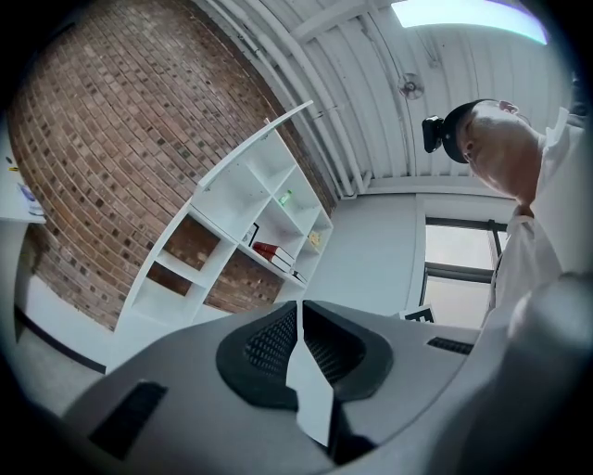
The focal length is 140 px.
quick check: pixel (263, 109) or pixel (335, 160) closer to cam?

Pixel (263, 109).

depth from camera for pixel (282, 279)

Roughly 4.3 feet.

What is the Euclidean distance between pixel (386, 183) and pixel (335, 160)?

Roughly 2.6 feet.

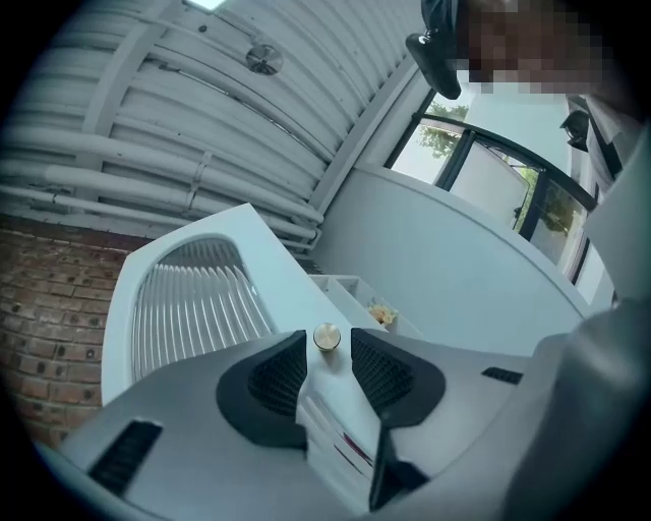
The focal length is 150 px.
quick check: pixel (366, 206) or pixel (398, 212) closer to cam?

Pixel (398, 212).

depth from camera for pixel (371, 181)

Roughly 4.3 feet.

What is the Euclidean distance between pixel (371, 162) and pixel (371, 181)?

Roughly 0.9 feet.

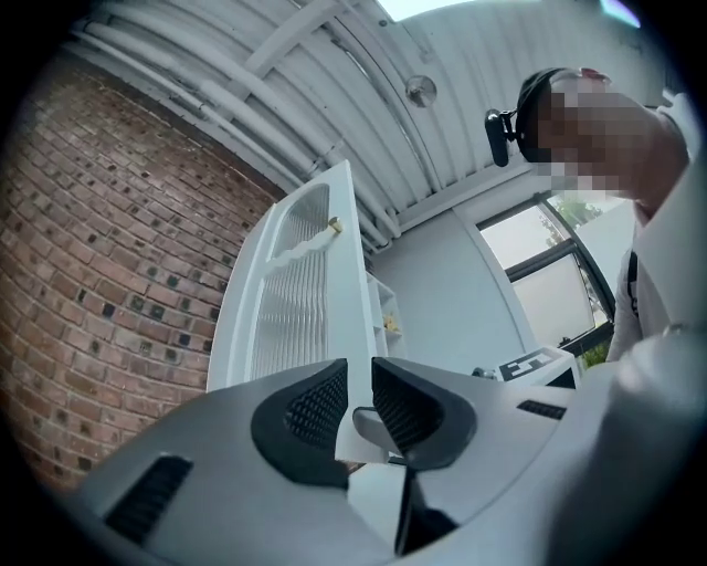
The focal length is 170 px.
depth from camera for pixel (458, 180)

Roughly 4.8 feet.

What is the Euclidean distance between pixel (411, 238) and pixel (415, 186)?

Roughly 1.8 feet.

